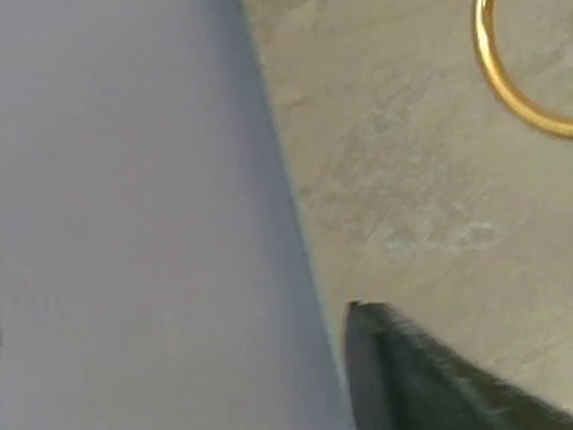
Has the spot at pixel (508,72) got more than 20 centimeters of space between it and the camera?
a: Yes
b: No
a: Yes
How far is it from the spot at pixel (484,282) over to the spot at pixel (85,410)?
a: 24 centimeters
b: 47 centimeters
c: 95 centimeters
a: 24 centimeters
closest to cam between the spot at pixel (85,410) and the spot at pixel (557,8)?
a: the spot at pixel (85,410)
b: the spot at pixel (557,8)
a: the spot at pixel (85,410)
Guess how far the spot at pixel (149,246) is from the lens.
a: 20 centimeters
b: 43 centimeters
b: 43 centimeters
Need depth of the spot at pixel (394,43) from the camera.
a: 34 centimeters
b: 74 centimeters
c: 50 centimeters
c: 50 centimeters
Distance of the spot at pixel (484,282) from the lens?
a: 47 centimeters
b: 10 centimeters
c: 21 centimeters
a: 47 centimeters
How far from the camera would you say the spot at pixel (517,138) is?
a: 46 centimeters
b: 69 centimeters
a: 46 centimeters
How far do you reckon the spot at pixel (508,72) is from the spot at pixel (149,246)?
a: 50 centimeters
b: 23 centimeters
b: 23 centimeters
